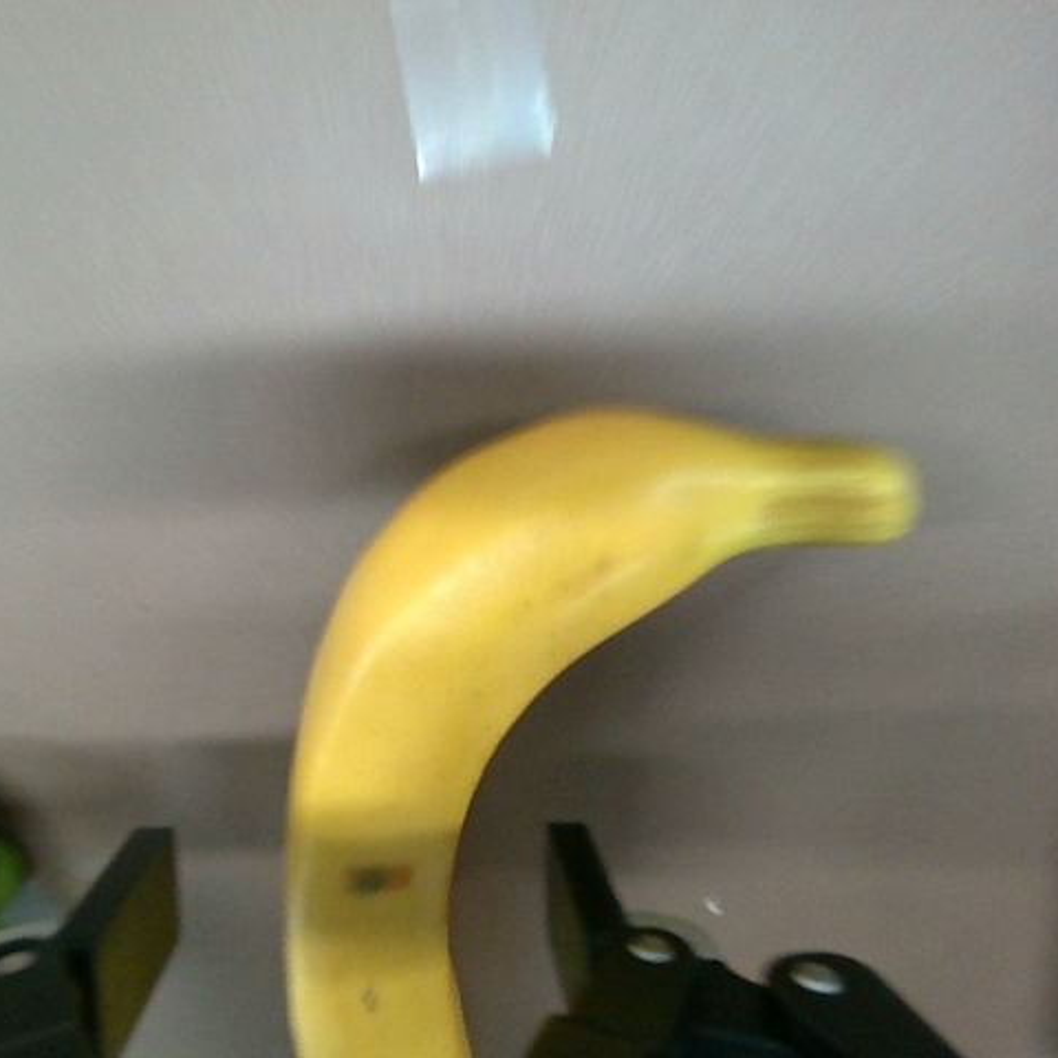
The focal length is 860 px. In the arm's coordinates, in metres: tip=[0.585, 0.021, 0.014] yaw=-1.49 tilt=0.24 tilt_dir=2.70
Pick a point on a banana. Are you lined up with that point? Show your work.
Banana: at (452, 662)
Spot straight below the gripper: (363, 861)
Error right in the image ~ 0.018 m
Error up in the image ~ 0.049 m
Image right, in the arm's axes = (cos(yaw), sin(yaw)) = (cos(-1.49), sin(-1.49)) = (0.081, -0.997)
Image up, in the arm's axes = (-sin(yaw), cos(yaw)) = (0.997, 0.081)
Move = error right * image right + error up * image up = 0.018 * (0.081, -0.997) + 0.049 * (0.997, 0.081) = (0.050, -0.014) m
New position = tip + move = (0.585, 0.021) + (0.050, -0.014) = (0.635, 0.007) m
Length of the move = sqrt(0.050**2 + (-0.014)**2) = 0.052 m
Lined up (within 0.02 m)? 0.052 >= 0.02, so no
